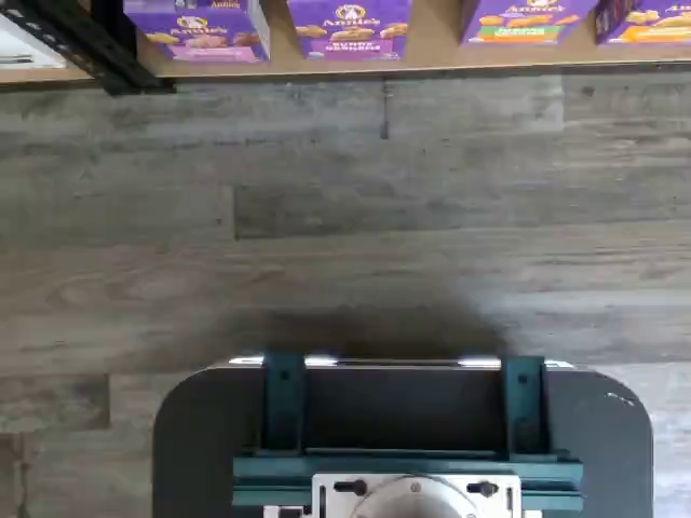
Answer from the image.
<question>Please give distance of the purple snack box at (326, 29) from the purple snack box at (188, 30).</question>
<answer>16.5cm</answer>
